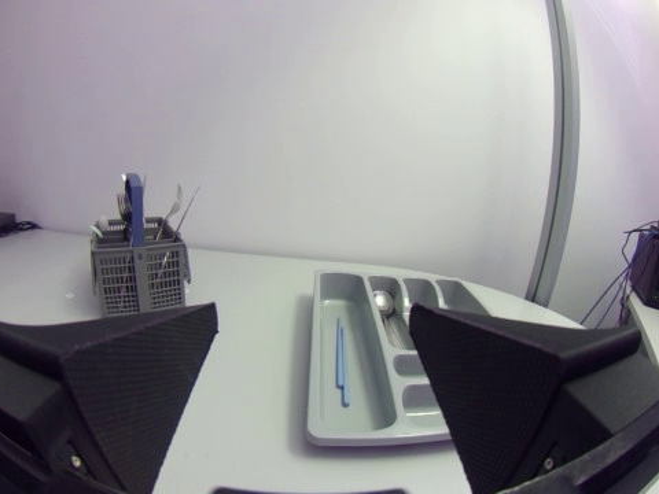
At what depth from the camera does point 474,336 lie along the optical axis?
67 millimetres

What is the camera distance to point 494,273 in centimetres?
86.6

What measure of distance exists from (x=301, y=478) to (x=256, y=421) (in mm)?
81

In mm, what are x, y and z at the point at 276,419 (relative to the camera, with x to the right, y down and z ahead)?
(-52, 178, 282)

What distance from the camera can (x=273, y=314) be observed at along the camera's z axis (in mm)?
504

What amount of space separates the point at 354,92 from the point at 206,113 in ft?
1.28

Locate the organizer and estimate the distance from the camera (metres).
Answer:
(378, 360), 0.359 metres

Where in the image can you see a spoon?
(382, 305)

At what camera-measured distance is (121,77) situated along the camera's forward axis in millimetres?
663

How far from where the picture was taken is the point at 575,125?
1.633 ft

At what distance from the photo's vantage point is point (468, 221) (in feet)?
2.70

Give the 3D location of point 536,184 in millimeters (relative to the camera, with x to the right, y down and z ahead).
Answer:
(640, -183, 797)

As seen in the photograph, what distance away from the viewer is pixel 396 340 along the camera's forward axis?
0.45 meters

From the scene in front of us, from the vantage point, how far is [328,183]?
0.78 m

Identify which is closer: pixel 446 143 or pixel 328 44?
pixel 328 44

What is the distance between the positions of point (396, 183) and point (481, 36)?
533 mm

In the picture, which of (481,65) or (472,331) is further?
(481,65)

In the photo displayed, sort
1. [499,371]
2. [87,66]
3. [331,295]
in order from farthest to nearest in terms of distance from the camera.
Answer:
1. [87,66]
2. [331,295]
3. [499,371]

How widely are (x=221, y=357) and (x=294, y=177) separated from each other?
0.52 metres
